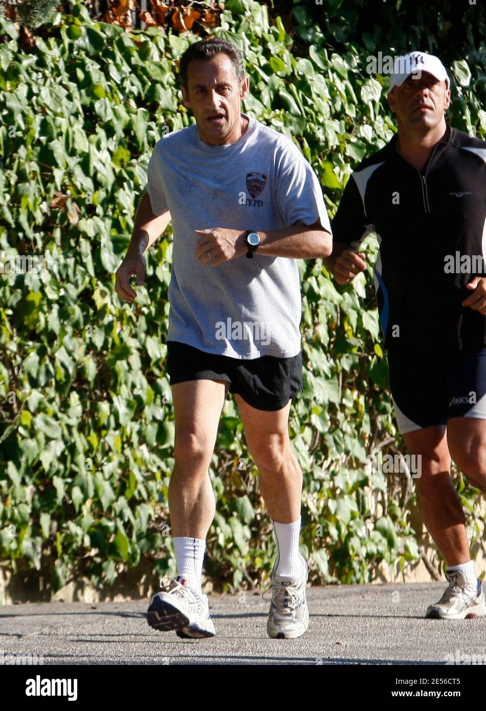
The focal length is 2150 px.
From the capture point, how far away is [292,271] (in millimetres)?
8070

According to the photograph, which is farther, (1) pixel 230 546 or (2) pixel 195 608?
(1) pixel 230 546

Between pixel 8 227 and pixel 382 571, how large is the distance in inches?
156

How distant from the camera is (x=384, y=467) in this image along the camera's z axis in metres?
12.2

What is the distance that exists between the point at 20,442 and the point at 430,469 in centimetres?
177

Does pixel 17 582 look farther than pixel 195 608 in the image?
Yes

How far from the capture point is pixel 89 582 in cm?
998

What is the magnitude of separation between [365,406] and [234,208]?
4.42 m

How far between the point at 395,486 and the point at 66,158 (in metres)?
3.80

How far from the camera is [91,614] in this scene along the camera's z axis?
363 inches

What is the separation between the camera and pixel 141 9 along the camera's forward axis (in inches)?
415

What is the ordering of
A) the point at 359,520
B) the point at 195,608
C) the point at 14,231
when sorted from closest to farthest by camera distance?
the point at 195,608
the point at 14,231
the point at 359,520

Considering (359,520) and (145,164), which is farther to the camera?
(359,520)

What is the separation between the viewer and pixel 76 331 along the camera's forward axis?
953 centimetres

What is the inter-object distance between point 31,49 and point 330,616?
9.26ft

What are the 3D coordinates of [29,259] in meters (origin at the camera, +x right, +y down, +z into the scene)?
(-0.92, -0.41, 9.27)

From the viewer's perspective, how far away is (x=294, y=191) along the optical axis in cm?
763

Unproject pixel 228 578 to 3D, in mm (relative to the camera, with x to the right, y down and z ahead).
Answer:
(-71, 1128, 10914)

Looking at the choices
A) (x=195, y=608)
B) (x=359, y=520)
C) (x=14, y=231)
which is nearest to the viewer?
(x=195, y=608)

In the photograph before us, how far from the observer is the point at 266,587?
11.2m

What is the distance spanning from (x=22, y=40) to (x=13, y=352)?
1.41 meters

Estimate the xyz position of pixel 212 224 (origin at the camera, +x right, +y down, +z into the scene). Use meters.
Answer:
(-0.11, -0.47, 7.64)

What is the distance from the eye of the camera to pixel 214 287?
25.0 feet
